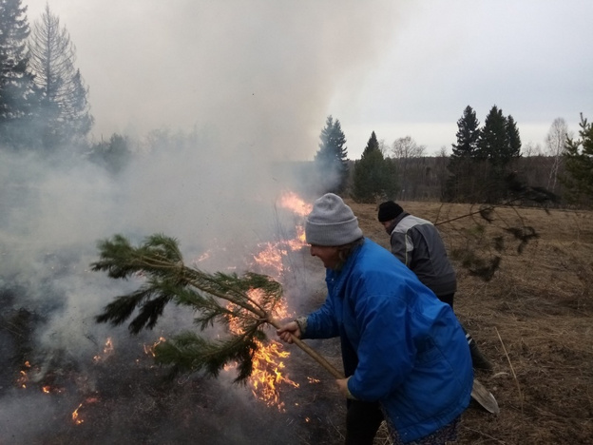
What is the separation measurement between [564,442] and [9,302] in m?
6.50

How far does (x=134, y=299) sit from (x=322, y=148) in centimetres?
3118

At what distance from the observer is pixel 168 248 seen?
2.59m

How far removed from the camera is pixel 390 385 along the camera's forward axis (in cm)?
170

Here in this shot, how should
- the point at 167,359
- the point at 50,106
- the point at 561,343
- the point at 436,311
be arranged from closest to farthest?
the point at 436,311, the point at 167,359, the point at 561,343, the point at 50,106

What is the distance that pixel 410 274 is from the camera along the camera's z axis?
6.25 ft

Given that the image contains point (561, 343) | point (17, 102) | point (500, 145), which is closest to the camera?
point (561, 343)

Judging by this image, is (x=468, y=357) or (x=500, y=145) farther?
(x=500, y=145)

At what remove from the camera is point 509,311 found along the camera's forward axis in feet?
21.6

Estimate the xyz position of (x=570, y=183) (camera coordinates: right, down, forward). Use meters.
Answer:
(11.31, -1.59, 15.38)

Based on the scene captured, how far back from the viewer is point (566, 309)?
6.77 meters

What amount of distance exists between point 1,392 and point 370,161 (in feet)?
76.2

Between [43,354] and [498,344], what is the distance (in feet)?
18.6

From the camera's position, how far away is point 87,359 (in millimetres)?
4215

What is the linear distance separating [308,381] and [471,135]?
4175cm

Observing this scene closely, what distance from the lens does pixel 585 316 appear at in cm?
646

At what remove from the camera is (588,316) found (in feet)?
21.1

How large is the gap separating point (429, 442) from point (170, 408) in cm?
273

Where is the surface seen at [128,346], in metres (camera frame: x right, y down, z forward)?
(-2.02, 1.49, 4.48)

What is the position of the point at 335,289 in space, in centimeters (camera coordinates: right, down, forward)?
(21, 36, 202)

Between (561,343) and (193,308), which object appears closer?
(193,308)

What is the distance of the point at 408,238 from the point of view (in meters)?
3.75

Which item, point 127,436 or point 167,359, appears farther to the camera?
point 127,436
